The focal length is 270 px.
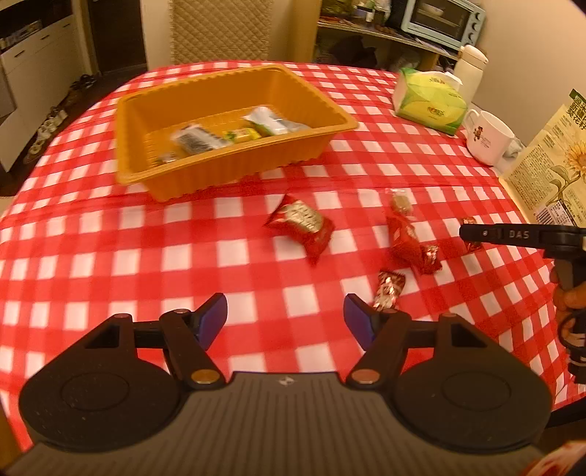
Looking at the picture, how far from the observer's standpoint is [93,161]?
1.037 ft

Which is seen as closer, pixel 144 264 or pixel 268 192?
pixel 144 264

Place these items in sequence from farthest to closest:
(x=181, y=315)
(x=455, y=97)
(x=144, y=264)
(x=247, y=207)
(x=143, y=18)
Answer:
(x=143, y=18), (x=455, y=97), (x=247, y=207), (x=144, y=264), (x=181, y=315)

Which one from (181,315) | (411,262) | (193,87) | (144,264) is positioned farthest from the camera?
(193,87)

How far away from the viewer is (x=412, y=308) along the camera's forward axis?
0.24 meters

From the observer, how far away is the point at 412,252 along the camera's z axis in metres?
0.25

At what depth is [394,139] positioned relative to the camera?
1.341 ft

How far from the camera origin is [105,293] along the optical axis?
0.703 ft

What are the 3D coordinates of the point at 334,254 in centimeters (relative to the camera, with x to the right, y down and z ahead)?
(4.7, 2.2, 26.8)

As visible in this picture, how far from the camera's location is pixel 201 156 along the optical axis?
0.775 ft

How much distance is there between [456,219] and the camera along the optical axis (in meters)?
0.32

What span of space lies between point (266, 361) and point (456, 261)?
240mm

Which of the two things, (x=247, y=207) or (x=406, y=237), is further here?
(x=247, y=207)

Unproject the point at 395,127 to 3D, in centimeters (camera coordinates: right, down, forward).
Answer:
(19.3, -18.4, 43.3)

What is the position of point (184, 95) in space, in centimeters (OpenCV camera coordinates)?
(-15.3, -20.4, 35.2)

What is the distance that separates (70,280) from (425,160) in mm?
505

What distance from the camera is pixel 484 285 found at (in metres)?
0.26

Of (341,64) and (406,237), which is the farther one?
(341,64)

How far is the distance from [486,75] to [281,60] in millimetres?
1069

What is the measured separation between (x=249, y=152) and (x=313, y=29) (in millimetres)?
859

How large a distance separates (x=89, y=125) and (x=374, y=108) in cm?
53.1

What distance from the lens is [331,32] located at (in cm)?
111.0

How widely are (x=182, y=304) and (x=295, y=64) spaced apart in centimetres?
58.6
